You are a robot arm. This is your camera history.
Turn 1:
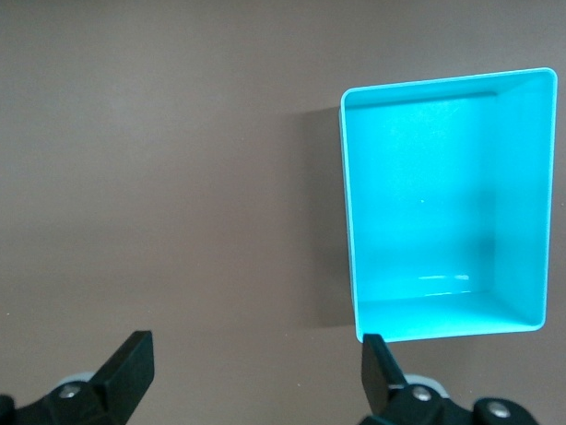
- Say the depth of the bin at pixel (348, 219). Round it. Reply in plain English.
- The bin at pixel (348, 219) is at a depth of 0.44 meters.
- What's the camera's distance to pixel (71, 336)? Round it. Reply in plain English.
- From the viewpoint of this photo, pixel (71, 336) is 0.59 meters away.
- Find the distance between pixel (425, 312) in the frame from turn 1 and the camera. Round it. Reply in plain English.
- From the lens, pixel (425, 312) in the frame from turn 1 is about 0.51 meters away.
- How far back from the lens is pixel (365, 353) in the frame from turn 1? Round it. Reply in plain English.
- The camera is separated from pixel (365, 353) in the frame from turn 1 by 0.14 meters.
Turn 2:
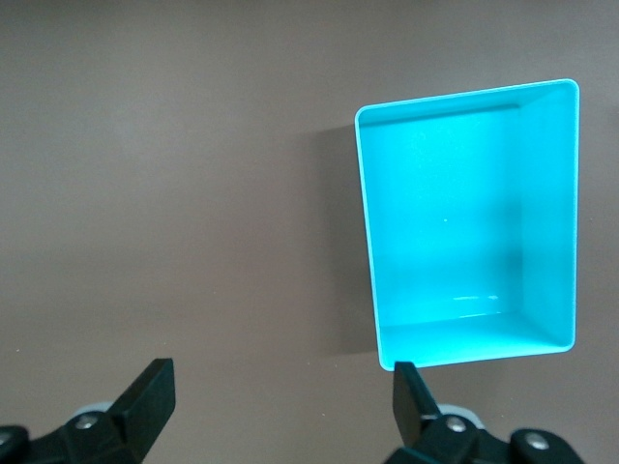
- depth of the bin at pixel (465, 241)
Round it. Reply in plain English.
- The distance between the lens and the bin at pixel (465, 241) is 0.53 meters.
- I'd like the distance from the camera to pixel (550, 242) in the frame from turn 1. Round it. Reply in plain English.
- The z-distance from the camera to pixel (550, 242) in the frame from turn 1 is 0.53 meters.
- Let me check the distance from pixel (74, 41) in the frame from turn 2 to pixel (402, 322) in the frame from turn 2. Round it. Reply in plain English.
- The estimated distance from pixel (402, 322) in the frame from turn 2 to pixel (74, 41) in the frame from turn 2 is 0.60 meters.
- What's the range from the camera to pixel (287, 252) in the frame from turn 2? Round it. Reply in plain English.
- Pixel (287, 252) in the frame from turn 2 has a depth from the camera of 0.54 meters.
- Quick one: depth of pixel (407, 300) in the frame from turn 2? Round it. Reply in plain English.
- Seen from the camera, pixel (407, 300) in the frame from turn 2 lies at a depth of 0.55 meters.
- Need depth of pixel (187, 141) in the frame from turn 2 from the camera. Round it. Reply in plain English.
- The distance from the camera to pixel (187, 141) in the frame from turn 2 is 0.51 meters.
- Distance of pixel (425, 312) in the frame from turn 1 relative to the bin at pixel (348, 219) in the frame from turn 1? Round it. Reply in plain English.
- The segment joining the bin at pixel (348, 219) in the frame from turn 1 and pixel (425, 312) in the frame from turn 1 has a length of 0.20 meters.
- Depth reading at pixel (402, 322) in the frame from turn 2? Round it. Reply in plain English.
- The distance from the camera to pixel (402, 322) in the frame from turn 2 is 0.56 meters.
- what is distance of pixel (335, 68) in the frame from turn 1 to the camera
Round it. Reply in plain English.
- Seen from the camera, pixel (335, 68) in the frame from turn 1 lies at a depth of 0.49 meters.
